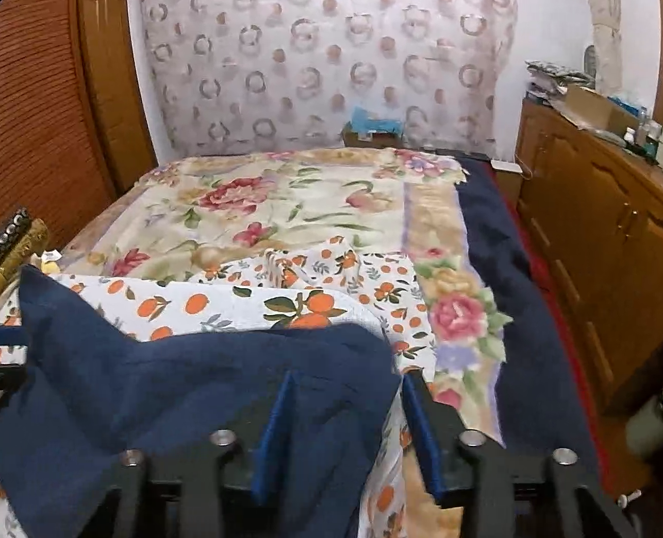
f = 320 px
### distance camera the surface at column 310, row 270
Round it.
roughly 67 cm

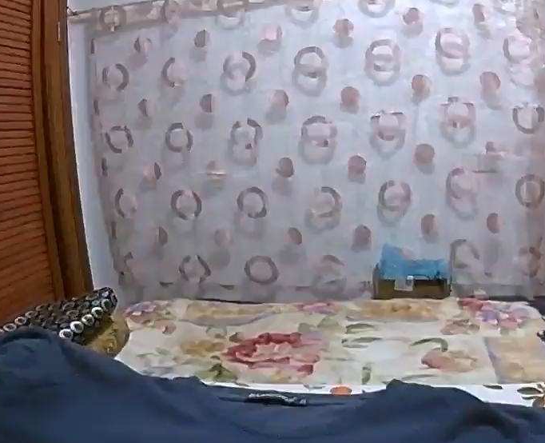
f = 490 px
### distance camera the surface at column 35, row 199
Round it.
roughly 136 cm

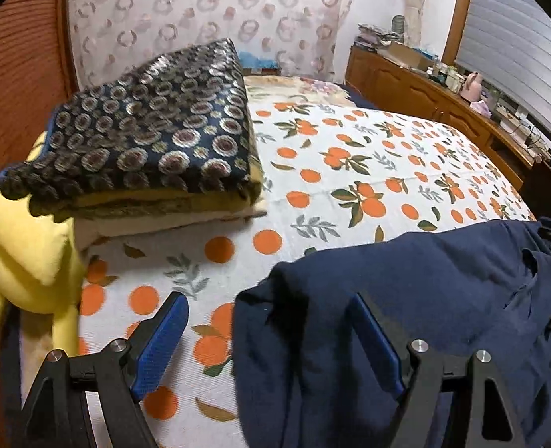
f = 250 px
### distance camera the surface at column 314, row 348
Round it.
roughly 11 cm

